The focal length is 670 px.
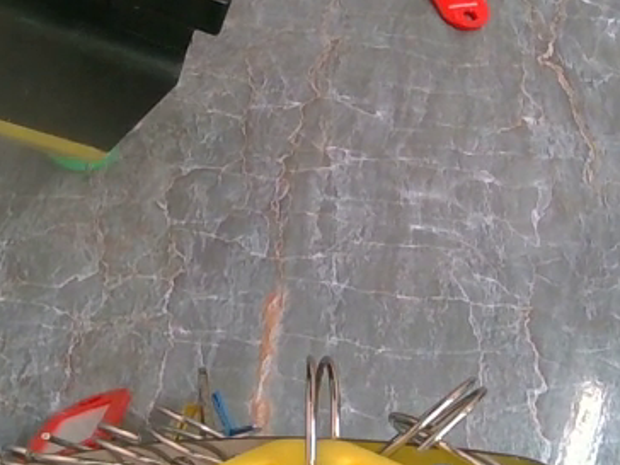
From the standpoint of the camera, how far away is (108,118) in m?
0.172

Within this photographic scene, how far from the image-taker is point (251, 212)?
223 millimetres

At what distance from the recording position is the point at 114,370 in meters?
0.192

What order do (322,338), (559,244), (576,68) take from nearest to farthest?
1. (322,338)
2. (559,244)
3. (576,68)

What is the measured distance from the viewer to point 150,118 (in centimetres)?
23.6

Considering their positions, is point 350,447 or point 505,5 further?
point 505,5

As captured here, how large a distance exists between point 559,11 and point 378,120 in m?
0.109

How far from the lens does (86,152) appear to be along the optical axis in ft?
0.594

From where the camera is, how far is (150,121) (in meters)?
0.235

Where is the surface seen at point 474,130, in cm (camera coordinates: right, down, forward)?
(6.2, -3.9, 25.4)

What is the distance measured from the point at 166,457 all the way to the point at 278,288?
0.335 ft

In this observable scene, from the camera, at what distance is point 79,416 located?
178mm

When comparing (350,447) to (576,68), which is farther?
(576,68)

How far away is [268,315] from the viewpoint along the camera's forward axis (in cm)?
20.7

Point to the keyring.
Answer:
[321,404]

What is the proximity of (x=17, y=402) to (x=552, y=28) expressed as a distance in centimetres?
25.1

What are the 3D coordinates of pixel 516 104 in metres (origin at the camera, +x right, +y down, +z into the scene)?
(0.081, -0.050, 0.263)

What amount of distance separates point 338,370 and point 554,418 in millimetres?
68
